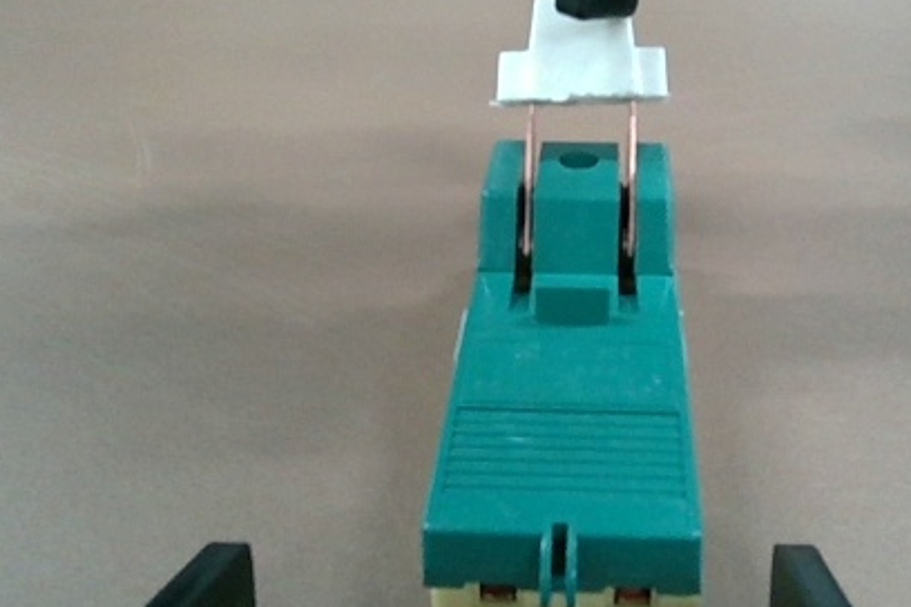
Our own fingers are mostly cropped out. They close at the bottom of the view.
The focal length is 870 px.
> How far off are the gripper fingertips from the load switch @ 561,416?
4.1 centimeters
